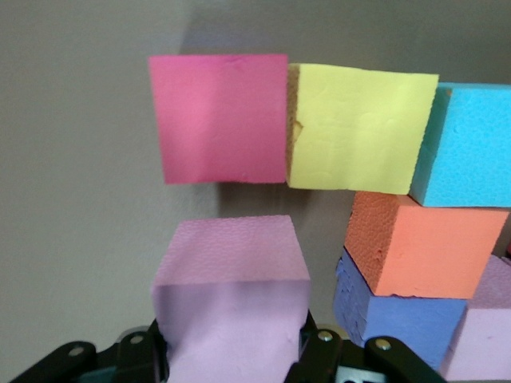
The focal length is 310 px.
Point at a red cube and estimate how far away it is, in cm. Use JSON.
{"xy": [220, 118], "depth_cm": 13.8}
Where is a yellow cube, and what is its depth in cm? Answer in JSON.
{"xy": [359, 128], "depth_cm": 14.2}
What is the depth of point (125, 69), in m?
0.18
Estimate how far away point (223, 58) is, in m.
0.13
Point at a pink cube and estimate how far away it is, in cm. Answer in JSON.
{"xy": [231, 299], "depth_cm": 11.6}
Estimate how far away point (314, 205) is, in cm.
22.3
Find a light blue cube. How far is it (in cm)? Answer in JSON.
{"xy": [468, 144], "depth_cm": 14.3}
